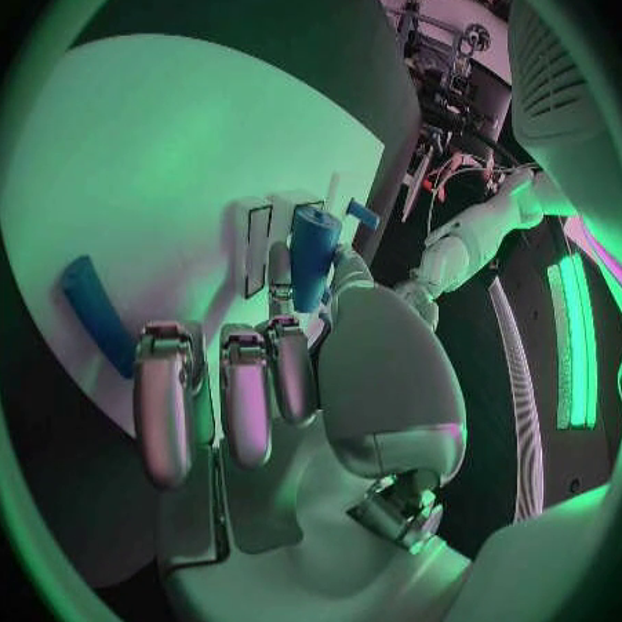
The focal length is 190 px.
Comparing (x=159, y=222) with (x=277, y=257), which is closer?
(x=159, y=222)

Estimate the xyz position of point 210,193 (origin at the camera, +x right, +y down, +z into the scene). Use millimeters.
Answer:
(-53, -49, 82)

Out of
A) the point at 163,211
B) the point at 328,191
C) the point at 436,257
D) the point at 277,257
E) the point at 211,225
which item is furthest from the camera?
the point at 436,257

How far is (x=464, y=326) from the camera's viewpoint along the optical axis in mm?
1379

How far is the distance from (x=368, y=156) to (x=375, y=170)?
0.056m

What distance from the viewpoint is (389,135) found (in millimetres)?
251

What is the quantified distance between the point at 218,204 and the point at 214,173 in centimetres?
1.5

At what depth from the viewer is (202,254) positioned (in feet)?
0.313

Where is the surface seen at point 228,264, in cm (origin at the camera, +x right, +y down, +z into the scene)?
(-5.6, -2.5, 11.7)

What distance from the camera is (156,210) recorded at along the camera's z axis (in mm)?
62

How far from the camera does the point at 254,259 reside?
0.121m

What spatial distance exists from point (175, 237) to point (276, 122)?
0.264ft

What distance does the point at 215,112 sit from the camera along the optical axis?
61mm

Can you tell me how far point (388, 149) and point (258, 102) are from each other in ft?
1.000

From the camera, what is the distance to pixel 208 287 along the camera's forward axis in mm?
111

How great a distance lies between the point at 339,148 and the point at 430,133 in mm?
1404

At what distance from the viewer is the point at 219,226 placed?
0.098 meters

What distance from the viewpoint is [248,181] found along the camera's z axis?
9.8 centimetres

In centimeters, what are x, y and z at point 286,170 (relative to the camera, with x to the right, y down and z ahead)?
(-1.8, -8.1, 11.9)

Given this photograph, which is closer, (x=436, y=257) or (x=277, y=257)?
(x=277, y=257)

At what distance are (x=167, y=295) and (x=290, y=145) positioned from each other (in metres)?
0.110

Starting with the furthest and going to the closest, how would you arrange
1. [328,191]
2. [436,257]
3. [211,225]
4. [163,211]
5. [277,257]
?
[436,257], [328,191], [277,257], [211,225], [163,211]
